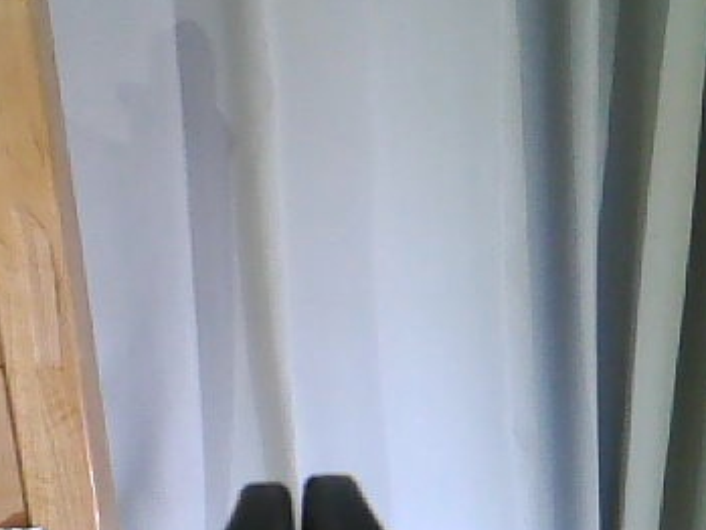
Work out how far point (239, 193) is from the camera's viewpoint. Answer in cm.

It's 88.8 cm away.

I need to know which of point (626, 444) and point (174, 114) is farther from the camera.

The farther one is point (626, 444).

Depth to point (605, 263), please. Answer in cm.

Point (605, 263) sits about 103.1 cm away.

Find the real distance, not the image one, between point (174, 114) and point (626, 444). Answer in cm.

Roughly 57.3 cm in a straight line.

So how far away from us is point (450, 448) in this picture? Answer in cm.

Point (450, 448) sits about 94.8 cm away.

